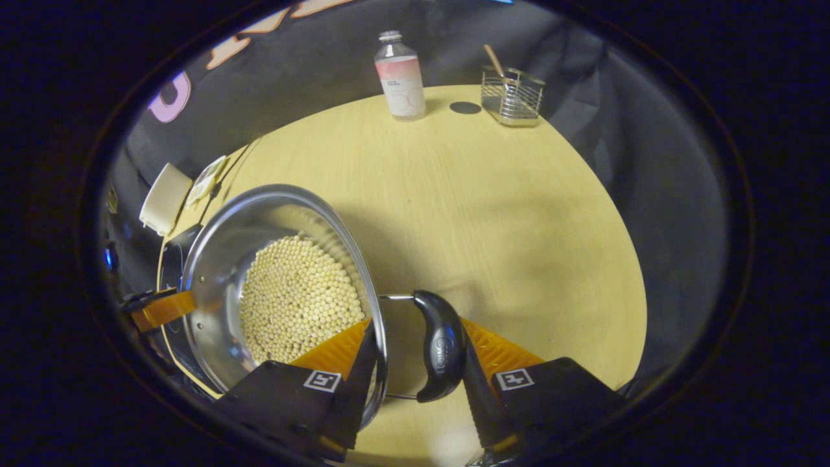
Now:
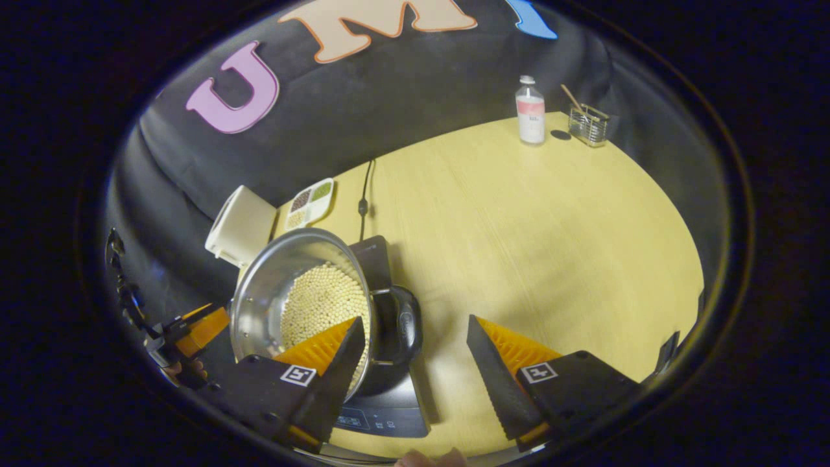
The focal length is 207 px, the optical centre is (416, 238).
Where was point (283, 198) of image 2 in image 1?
[197, 172]
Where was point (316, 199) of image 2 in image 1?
[207, 177]
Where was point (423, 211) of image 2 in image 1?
hidden
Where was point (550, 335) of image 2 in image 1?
hidden
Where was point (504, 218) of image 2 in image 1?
hidden
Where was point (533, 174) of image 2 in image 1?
[363, 158]
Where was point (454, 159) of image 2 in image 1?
[308, 138]
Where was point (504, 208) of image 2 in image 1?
hidden
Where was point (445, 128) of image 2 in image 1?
[330, 101]
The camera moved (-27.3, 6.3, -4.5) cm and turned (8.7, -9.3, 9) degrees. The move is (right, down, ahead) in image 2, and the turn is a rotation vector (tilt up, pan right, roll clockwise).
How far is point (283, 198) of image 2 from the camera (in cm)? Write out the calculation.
Match in image 1: (197, 172)
Lens distortion: too large to triangulate
Depth by eye ~ 53.9 cm
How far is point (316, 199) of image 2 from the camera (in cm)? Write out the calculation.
Match in image 1: (207, 177)
Lens distortion: too large to triangulate
Depth by eye ~ 47.7 cm
